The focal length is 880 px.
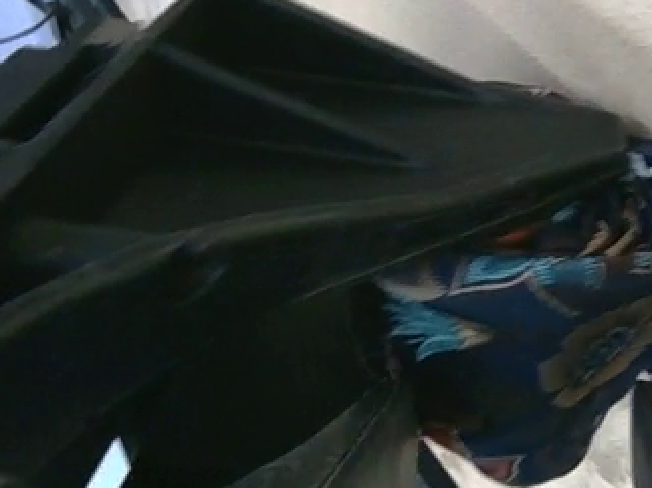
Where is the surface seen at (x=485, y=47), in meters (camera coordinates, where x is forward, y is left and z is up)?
(0.192, -0.035, 0.044)

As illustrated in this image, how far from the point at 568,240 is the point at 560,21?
1.97 inches

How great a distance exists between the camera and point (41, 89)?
0.15 m

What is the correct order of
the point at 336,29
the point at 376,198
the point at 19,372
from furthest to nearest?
the point at 336,29 → the point at 376,198 → the point at 19,372

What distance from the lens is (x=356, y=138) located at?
0.14m

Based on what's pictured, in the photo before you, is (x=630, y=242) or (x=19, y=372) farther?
(x=630, y=242)

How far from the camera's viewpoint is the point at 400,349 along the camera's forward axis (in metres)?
0.14

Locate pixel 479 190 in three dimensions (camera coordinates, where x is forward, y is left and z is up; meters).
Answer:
(0.134, -0.024, 0.008)

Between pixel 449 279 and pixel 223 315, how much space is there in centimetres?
3.4

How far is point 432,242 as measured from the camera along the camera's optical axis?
0.445 feet

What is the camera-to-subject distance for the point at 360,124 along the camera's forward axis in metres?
0.15

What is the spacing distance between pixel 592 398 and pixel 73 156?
0.09m

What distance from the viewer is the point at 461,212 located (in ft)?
0.44

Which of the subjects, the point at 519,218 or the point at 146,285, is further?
the point at 519,218

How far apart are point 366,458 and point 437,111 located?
6.8 centimetres

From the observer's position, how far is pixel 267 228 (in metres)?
0.12

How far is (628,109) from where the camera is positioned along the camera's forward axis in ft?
0.51

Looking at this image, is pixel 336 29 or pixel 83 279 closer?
pixel 83 279

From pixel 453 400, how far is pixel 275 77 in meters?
0.07

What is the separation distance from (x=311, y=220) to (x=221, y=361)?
43 mm

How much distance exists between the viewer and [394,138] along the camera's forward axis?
14.7cm

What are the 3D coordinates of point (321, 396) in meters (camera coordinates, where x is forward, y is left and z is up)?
(0.156, 0.000, -0.026)

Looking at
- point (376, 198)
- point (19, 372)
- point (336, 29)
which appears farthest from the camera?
point (336, 29)
